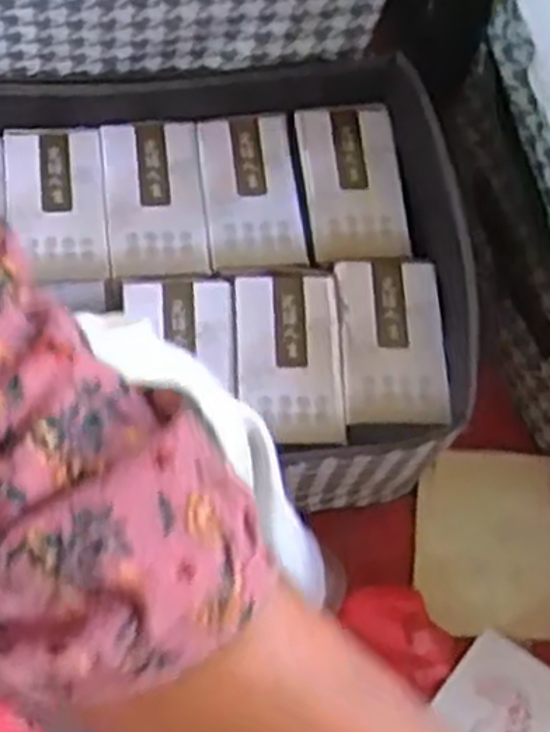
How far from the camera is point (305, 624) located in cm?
25.2

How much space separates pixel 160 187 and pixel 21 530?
0.498m

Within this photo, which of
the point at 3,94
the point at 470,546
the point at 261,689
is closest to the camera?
the point at 261,689

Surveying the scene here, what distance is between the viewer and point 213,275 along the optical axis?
26.34 inches

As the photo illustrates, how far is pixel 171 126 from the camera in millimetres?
704

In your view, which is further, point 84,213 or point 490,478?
point 490,478

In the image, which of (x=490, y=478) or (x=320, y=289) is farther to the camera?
(x=490, y=478)

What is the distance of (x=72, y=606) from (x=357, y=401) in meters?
0.426

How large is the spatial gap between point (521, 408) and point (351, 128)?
260mm

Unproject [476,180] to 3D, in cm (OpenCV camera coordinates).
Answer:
(15.5, -14.4, 77.6)

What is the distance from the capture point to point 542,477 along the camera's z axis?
769 millimetres

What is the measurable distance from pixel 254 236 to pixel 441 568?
0.282 meters

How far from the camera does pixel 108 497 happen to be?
0.222 metres

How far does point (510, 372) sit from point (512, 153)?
172mm

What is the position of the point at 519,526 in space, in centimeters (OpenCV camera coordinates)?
(18.5, 12.2, 75.7)

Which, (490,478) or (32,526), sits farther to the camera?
(490,478)

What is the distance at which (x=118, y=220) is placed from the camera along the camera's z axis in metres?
0.673

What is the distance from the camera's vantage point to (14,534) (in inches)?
8.51

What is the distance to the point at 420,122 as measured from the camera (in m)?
0.690

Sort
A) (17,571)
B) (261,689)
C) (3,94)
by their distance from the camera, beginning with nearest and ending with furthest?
(17,571), (261,689), (3,94)

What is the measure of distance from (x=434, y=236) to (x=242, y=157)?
145 mm

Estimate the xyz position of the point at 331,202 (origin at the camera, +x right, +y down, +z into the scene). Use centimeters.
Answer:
(3.9, -11.4, 69.5)

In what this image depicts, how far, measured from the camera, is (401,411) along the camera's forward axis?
64.4 centimetres
